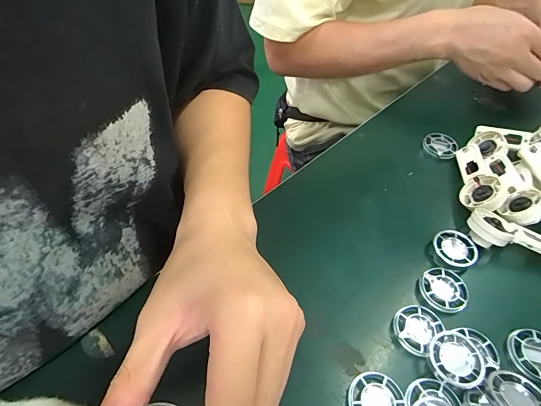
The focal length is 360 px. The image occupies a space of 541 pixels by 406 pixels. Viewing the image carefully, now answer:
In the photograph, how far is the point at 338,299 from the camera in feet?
1.008

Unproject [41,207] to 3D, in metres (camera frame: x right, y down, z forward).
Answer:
(-0.132, 0.003, 0.203)

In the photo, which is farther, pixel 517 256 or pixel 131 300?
pixel 517 256

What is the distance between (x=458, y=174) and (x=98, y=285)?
376mm

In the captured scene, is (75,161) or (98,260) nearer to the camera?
(75,161)

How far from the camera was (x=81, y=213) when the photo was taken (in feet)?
0.764

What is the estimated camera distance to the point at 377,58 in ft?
1.571

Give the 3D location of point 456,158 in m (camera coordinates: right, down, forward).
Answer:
(0.213, -0.051, 0.414)

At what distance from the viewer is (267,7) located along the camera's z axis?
1.501 feet

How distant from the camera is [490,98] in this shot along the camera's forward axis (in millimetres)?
514

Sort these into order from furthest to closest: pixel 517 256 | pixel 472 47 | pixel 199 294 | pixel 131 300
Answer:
pixel 472 47 → pixel 517 256 → pixel 131 300 → pixel 199 294

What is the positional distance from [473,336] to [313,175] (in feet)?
0.671

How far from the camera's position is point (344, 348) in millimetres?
282

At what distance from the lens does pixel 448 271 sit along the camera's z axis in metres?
0.322

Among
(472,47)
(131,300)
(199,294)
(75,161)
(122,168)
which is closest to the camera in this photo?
(199,294)

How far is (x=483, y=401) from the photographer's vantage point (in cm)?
25.3

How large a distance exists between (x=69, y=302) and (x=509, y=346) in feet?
1.083

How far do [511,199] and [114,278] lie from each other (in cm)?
37.8

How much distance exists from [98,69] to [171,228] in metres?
0.167

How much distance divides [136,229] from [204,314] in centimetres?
14.6

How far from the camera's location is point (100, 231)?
253mm

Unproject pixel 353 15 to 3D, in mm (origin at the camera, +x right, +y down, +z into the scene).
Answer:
(119, -270, 516)

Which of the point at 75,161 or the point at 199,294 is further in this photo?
the point at 75,161
